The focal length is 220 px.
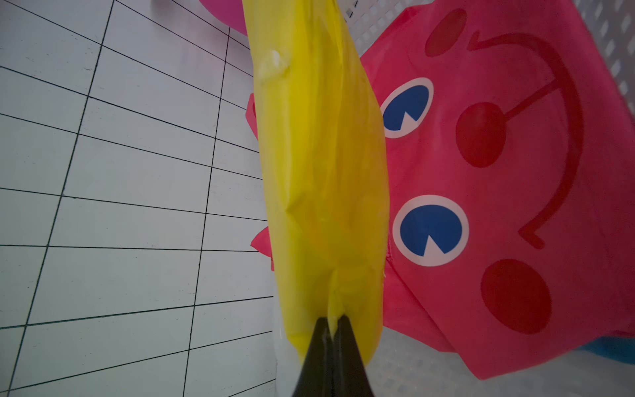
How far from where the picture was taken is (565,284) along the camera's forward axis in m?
0.114

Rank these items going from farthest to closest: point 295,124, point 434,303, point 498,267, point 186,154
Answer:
1. point 186,154
2. point 434,303
3. point 498,267
4. point 295,124

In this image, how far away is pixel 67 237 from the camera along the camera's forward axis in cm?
26.4

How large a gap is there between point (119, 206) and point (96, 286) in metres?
0.094

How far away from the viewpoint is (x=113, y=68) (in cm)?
31.8

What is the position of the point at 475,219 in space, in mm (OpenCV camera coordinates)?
(99, 13, 145)

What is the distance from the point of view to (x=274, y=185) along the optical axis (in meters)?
0.078

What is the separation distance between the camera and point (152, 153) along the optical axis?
332mm

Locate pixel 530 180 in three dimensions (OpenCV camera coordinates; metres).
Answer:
(0.118, -0.010, 0.126)

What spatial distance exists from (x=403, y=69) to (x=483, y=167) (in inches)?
4.38

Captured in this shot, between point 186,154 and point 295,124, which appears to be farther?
point 186,154

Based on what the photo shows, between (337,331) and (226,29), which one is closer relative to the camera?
(337,331)

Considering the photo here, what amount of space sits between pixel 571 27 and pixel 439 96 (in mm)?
70

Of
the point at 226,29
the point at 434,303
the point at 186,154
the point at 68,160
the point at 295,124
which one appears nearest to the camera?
the point at 295,124

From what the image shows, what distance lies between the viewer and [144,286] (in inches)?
11.74

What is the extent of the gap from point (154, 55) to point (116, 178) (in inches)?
7.69

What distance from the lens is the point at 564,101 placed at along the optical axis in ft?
0.384

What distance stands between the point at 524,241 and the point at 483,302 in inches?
1.67

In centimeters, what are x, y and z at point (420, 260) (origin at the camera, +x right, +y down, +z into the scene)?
(7.3, 4.4, 16.8)

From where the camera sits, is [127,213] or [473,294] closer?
[473,294]

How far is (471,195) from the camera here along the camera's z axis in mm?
148

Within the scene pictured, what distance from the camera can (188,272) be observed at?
334 mm

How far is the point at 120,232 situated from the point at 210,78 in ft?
0.914
